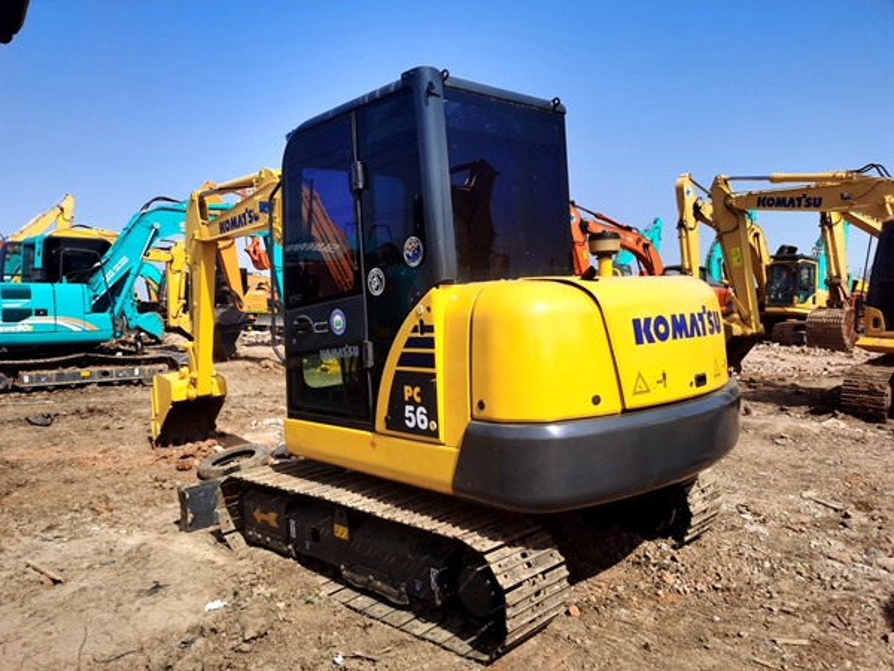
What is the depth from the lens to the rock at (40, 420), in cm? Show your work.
Opposite edges: (25, 419), (53, 419)
Actual size parallel to the image plane ≈ 34.6 cm
Size in the image = 53 − 25 = 28 px
Focal length ≈ 700 px
Depth = focal length × actual size / size in the image = 700 × 34.6 / 28 = 865.0 cm
